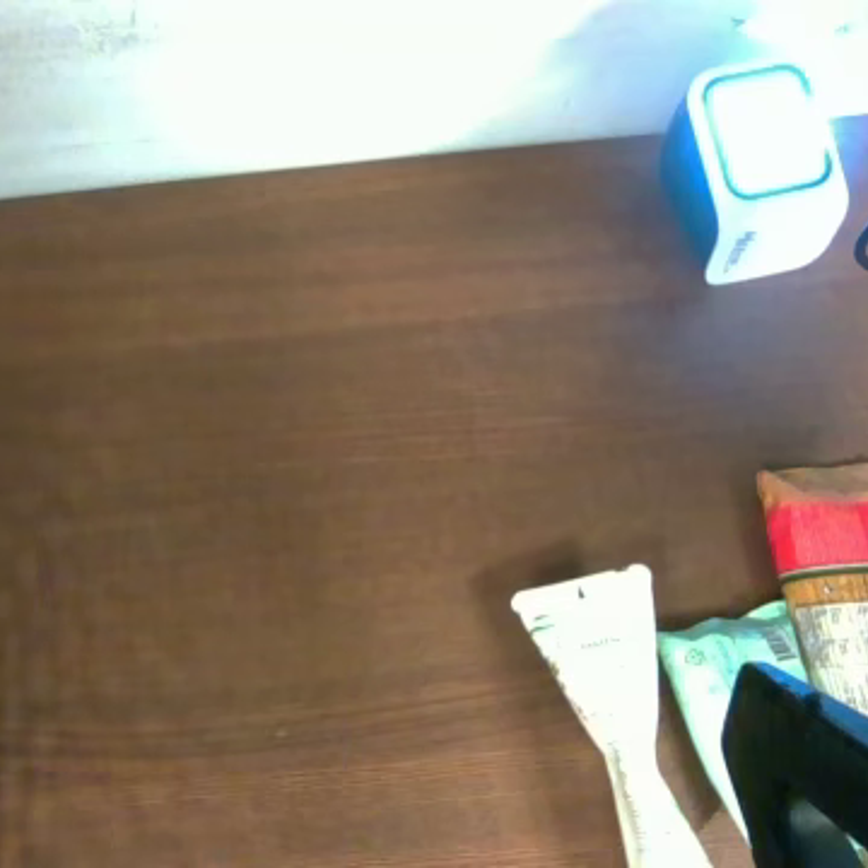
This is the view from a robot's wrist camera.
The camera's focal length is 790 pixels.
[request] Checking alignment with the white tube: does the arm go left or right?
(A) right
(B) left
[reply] (A)
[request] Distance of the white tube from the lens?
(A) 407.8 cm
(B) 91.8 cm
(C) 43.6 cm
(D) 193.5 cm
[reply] (C)
